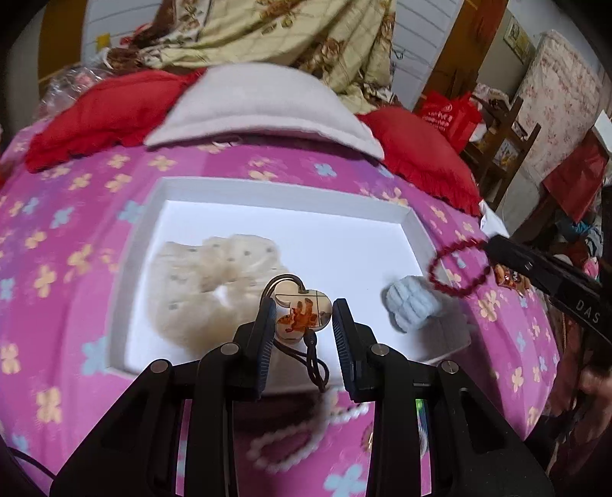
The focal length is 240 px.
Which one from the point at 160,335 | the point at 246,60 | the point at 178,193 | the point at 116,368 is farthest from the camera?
the point at 246,60

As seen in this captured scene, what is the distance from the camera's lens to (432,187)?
44.1 centimetres

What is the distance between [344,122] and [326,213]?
0.203m

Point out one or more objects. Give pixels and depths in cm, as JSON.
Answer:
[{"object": "cream scrunchie", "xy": [206, 275], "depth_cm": 17.3}, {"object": "pendant", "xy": [300, 315], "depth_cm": 11.9}, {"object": "blue scrunchie", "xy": [411, 308], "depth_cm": 20.0}, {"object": "white tray", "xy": [214, 187], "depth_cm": 24.8}]

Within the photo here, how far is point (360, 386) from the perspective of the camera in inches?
2.61

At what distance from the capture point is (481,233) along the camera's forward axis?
0.429 metres

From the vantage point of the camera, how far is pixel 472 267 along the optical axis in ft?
1.089

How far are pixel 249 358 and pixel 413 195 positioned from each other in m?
0.435

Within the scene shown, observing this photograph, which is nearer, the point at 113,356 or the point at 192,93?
the point at 113,356

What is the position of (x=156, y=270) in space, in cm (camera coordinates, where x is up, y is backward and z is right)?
(-1.6, -15.3, -11.0)

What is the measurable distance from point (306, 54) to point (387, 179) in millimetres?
684

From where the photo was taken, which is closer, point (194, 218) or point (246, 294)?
point (246, 294)

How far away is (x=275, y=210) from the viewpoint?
0.281 meters

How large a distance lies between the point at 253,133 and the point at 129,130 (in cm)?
23.3

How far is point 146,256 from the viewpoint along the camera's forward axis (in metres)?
0.194

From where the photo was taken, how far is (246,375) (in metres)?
0.069

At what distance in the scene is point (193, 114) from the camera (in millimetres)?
299

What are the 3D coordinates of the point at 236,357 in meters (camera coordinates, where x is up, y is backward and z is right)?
(-0.037, -0.073, -0.023)
